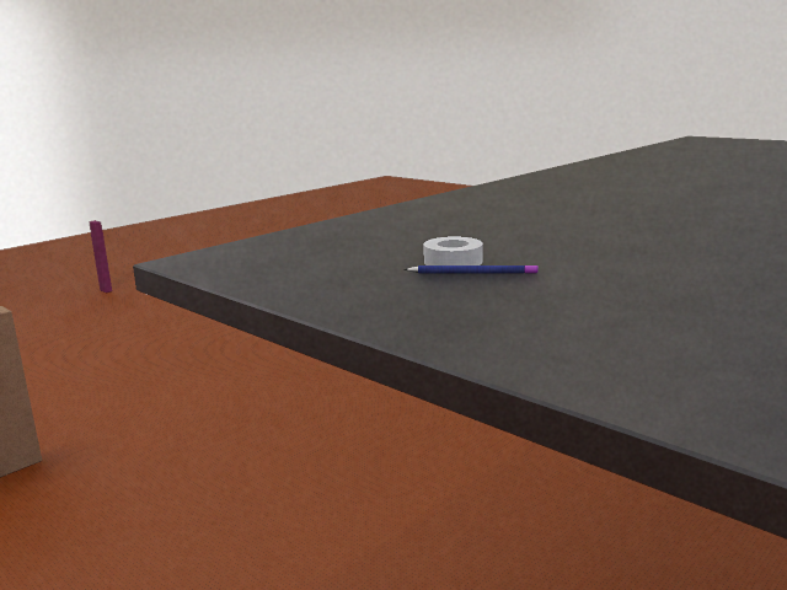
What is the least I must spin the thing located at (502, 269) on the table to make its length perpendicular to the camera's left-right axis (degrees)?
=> 84°
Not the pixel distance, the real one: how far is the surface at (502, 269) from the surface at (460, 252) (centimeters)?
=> 4 centimeters
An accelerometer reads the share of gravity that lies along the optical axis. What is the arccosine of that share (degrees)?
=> 72°
